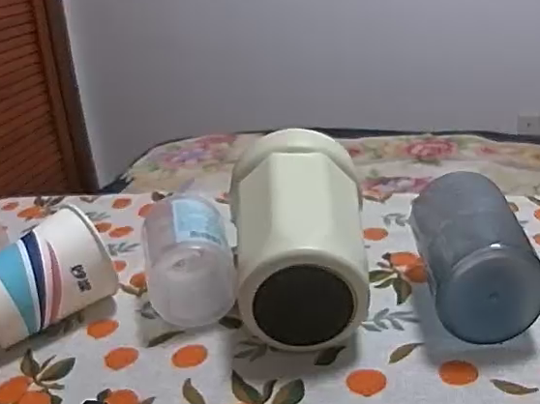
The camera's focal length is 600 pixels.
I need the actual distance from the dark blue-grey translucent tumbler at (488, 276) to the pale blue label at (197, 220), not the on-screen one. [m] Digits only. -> 0.177
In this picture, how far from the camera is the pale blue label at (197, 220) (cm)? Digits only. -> 36.6
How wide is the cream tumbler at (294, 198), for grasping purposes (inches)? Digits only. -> 2.6
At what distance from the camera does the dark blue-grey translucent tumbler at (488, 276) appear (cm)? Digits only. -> 29.4
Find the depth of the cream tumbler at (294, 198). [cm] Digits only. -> 33.0
